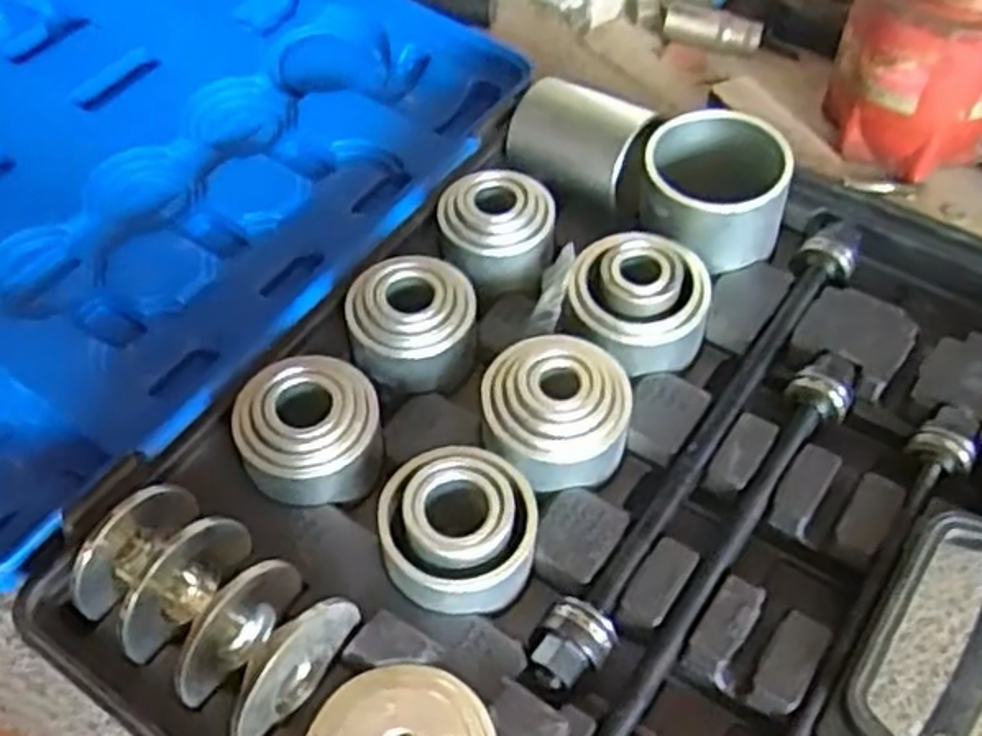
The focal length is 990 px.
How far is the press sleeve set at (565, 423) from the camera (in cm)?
53.1
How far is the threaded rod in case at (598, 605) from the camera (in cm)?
54.2
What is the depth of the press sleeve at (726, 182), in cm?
60.8
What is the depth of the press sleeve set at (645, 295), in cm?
57.3
